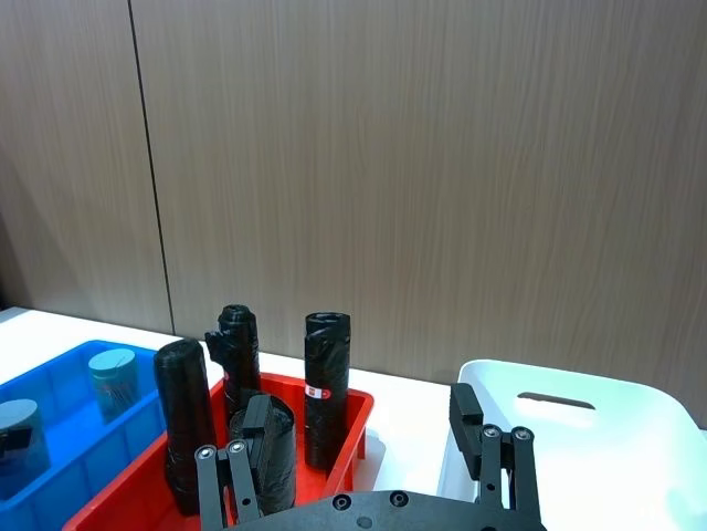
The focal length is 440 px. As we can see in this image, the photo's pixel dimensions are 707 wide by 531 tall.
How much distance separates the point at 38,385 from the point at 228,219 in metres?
0.31

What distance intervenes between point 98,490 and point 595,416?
0.49 m

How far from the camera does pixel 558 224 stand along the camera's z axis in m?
0.51

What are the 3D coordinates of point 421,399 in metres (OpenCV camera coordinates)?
(0.095, 0.181, 0.590)

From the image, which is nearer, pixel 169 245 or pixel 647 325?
pixel 647 325

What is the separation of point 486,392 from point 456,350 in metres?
0.15

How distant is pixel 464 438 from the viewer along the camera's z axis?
14.3 centimetres

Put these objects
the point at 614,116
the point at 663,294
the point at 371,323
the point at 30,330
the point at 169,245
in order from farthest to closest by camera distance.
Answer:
the point at 30,330 > the point at 169,245 > the point at 371,323 > the point at 663,294 > the point at 614,116

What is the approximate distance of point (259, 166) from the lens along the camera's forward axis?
24.03 inches

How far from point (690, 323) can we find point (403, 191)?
36.9cm

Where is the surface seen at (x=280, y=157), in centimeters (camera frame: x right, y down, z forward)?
(-9.8, -14.9, 59.6)

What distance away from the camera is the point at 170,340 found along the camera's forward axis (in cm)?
73.4

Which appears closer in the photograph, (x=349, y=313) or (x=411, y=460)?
(x=411, y=460)

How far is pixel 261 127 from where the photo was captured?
59.2 cm

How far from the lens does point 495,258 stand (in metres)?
0.55

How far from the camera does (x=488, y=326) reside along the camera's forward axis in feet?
1.90

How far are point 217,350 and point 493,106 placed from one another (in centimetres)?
40.8

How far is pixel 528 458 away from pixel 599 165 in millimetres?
448

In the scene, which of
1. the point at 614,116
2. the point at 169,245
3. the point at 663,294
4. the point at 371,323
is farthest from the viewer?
the point at 169,245

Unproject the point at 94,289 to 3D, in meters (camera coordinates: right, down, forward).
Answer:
(-0.461, 0.042, 0.774)

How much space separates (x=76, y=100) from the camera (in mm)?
664

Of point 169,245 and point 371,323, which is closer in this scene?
point 371,323

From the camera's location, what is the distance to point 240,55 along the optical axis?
0.57m
